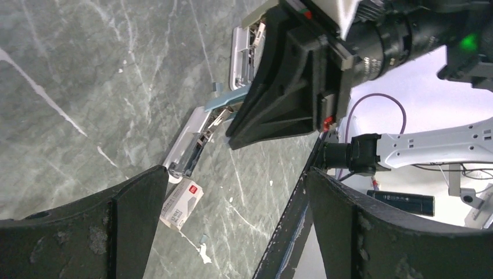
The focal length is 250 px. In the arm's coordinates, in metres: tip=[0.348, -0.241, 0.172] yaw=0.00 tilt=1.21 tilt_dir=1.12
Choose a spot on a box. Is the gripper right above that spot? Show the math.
Box: pixel (182, 200)
Where the gripper would land: (120, 169)
Offset right in the picture ≈ 0.065 m
Offset up in the picture ≈ -0.035 m
Picture right, in the arm's axes = (cos(yaw), sin(yaw)) = (cos(0.00), sin(0.00)) = (1.000, 0.000)
Picture up, in the arm's axes = (-sin(yaw), cos(yaw)) = (0.000, 1.000)
Move = offset right × picture right + offset up × picture up = 0.065 × (1.000, 0.000) + (-0.035) × (0.000, 1.000) = (0.065, -0.035) m
New position = tip + move = (0.348, -0.241) + (0.065, -0.035) = (0.413, -0.276) m
Length of the move = √(0.065² + (-0.035)²) = 0.074 m
Lined up (within 0.02 m)? 0.074 ≥ 0.02, so no
